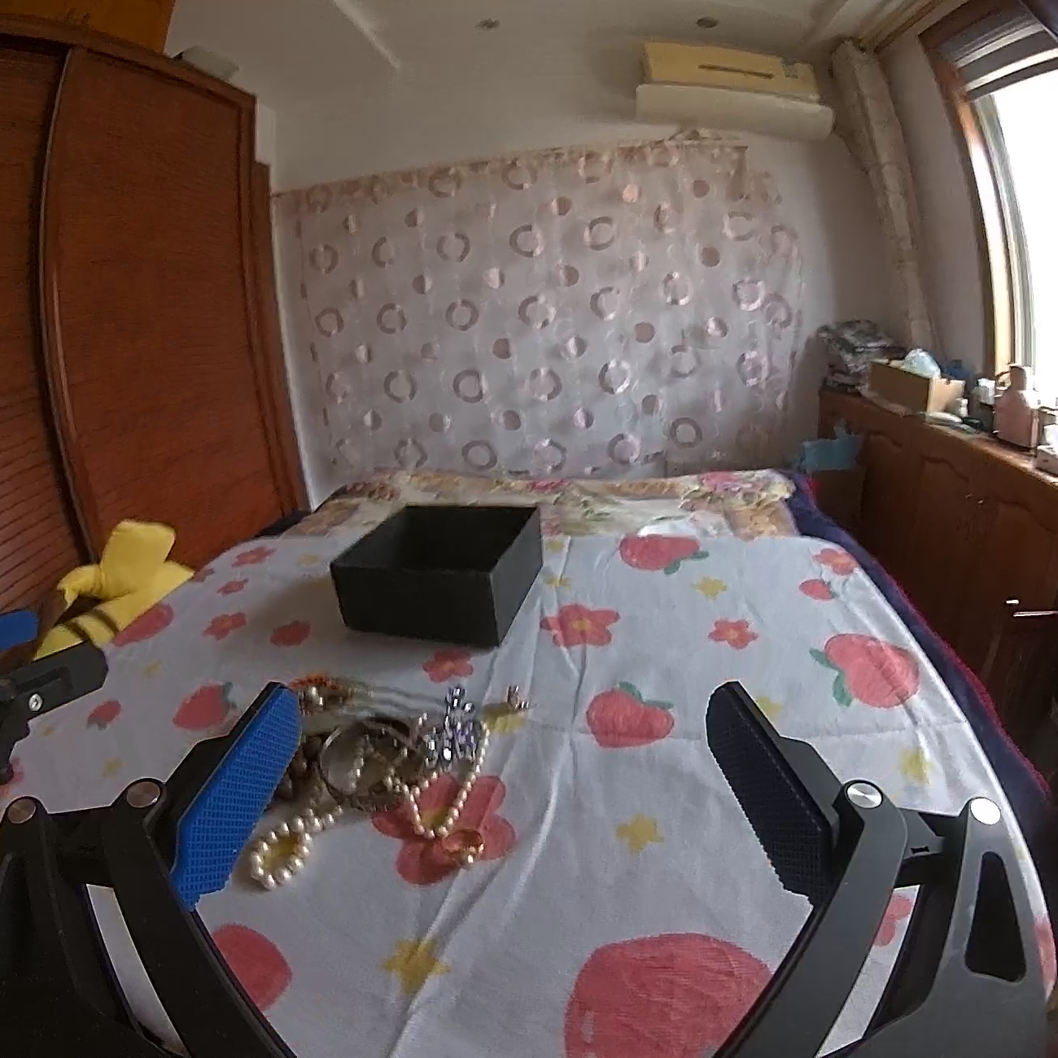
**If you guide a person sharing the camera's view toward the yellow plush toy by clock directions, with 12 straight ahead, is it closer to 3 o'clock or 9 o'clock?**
9 o'clock.

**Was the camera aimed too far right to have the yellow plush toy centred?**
Yes.

